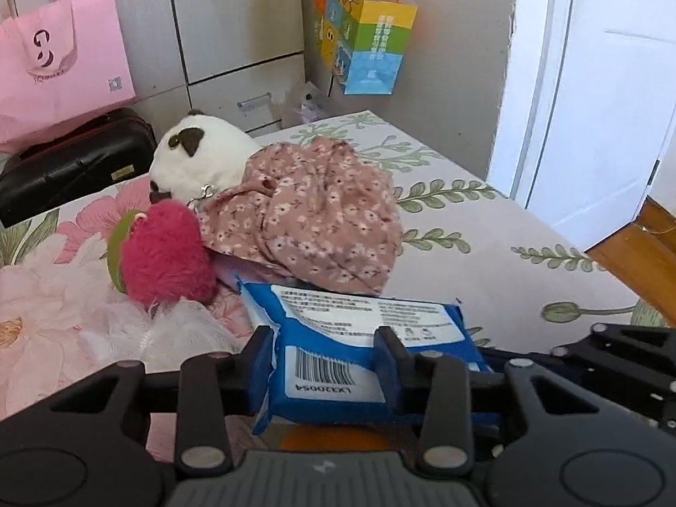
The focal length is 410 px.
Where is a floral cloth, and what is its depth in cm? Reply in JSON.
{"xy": [312, 213], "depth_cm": 18.4}
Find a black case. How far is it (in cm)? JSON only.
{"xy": [112, 149], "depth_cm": 69.2}
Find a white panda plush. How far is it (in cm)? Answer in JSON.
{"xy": [204, 151], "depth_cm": 24.3}
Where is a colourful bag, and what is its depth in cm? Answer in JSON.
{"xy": [364, 21], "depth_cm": 63.2}
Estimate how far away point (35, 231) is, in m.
0.287
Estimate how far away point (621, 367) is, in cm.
13.5
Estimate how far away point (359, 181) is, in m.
0.202
